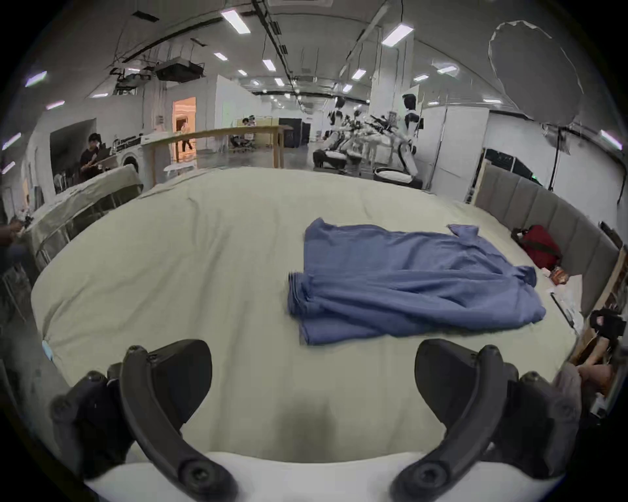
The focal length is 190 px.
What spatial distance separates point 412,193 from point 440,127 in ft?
9.94

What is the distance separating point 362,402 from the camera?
0.13 metres

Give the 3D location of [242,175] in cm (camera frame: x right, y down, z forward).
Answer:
(-33.6, -35.4, 78.0)

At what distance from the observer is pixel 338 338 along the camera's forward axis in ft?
0.61

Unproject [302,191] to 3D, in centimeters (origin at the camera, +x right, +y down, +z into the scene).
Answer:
(-4.0, -21.1, 62.4)

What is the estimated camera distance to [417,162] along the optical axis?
3.26 metres

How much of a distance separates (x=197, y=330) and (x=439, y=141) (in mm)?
3923

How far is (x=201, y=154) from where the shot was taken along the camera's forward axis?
5.18m

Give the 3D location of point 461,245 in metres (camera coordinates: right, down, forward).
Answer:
(0.402, -0.016, 0.404)

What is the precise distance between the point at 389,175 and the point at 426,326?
8.353 ft

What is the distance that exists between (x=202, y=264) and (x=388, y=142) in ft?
12.57

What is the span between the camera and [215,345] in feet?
0.52

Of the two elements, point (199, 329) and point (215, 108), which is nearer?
point (199, 329)

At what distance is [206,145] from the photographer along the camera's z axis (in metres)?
5.16

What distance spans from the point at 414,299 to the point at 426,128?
421.9cm

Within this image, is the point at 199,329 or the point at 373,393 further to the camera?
the point at 199,329

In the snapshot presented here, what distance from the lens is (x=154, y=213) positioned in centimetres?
40.2

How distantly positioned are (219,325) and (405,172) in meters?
2.92

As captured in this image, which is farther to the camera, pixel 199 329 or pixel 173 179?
pixel 173 179

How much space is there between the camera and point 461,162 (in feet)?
6.81

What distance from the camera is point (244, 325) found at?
0.19 metres

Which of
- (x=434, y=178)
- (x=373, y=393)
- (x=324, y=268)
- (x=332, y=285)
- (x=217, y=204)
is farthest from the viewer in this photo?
(x=434, y=178)

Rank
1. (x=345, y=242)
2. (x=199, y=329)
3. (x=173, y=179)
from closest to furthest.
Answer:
(x=199, y=329), (x=345, y=242), (x=173, y=179)
